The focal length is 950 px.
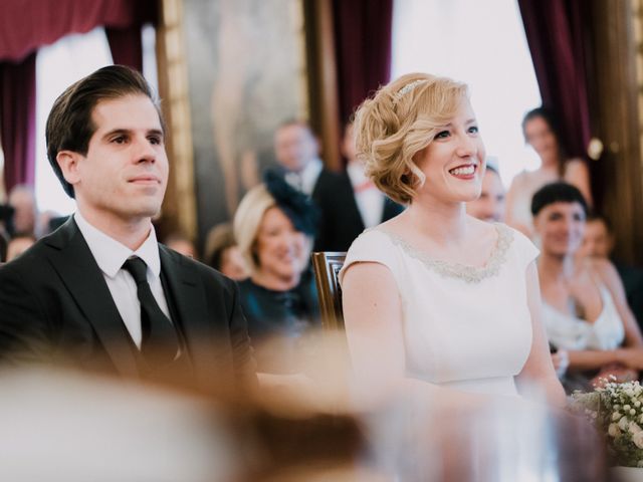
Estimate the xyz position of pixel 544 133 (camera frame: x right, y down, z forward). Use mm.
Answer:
(1426, -692, 6059)

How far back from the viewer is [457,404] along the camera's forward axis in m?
0.39

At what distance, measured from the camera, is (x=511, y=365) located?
2.11m

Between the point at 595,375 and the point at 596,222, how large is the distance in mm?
1376

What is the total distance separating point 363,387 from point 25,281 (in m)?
0.86

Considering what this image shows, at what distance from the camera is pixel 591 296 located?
4.25m

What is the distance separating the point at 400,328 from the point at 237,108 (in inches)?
230

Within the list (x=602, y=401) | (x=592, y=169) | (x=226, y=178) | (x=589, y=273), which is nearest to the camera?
(x=602, y=401)

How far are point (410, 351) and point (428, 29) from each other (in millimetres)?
5406

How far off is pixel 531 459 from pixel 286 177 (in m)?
5.93

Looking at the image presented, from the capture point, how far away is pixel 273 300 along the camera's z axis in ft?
12.5

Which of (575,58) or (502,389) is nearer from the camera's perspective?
(502,389)

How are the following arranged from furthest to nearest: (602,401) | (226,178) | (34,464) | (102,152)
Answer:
(226,178)
(602,401)
(102,152)
(34,464)

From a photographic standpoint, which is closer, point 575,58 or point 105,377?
point 105,377

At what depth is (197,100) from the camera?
26.0ft

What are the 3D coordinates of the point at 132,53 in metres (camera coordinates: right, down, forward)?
(-1.70, -1.69, 8.51)

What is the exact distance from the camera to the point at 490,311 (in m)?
2.11

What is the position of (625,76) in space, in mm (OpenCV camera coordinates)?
(2002, -1082, 6227)

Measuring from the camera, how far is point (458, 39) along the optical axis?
6.98 m

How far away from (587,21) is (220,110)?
3.01 metres

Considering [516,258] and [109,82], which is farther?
[516,258]

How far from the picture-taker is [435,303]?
2.11m

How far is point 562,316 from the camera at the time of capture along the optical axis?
13.4ft
